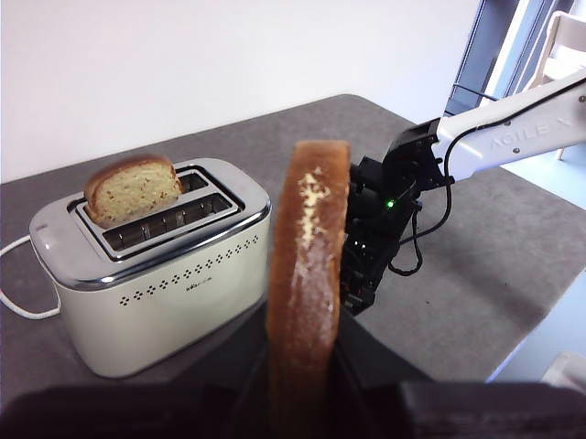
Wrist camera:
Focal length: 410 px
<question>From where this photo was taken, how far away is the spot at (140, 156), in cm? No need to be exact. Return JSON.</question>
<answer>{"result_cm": 47}</answer>
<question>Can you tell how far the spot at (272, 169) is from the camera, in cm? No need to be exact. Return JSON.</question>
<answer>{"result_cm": 89}</answer>
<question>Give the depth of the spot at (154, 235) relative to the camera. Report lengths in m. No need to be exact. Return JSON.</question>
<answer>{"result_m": 0.47}</answer>
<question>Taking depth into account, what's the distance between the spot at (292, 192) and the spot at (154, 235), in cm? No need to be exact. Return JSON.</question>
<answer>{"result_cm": 41}</answer>
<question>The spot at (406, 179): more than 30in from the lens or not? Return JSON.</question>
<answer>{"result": false}</answer>
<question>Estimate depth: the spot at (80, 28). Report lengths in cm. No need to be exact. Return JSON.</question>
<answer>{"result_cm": 71}</answer>
